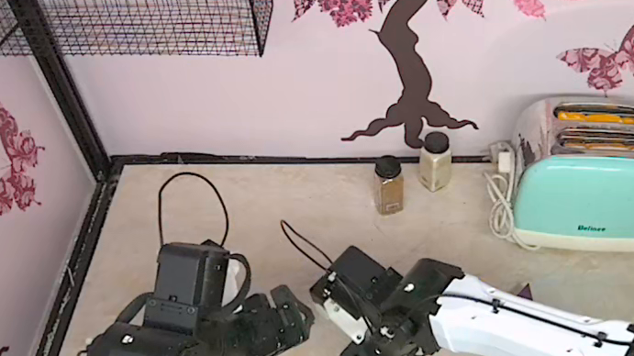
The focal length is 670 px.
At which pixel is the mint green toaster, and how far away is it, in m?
(606, 172), 1.002 m
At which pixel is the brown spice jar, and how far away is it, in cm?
(391, 195), 112.7 cm
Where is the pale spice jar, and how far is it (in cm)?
(436, 156), 113.4 cm
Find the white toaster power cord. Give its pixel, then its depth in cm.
(502, 192), 107.8 cm
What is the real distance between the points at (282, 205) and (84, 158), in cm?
37.8
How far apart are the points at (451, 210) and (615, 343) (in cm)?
65.3
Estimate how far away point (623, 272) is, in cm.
108.4
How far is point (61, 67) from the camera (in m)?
1.08
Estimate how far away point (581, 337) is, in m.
0.55
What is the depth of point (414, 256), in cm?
110.4
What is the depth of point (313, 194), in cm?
119.4
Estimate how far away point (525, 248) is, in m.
1.10
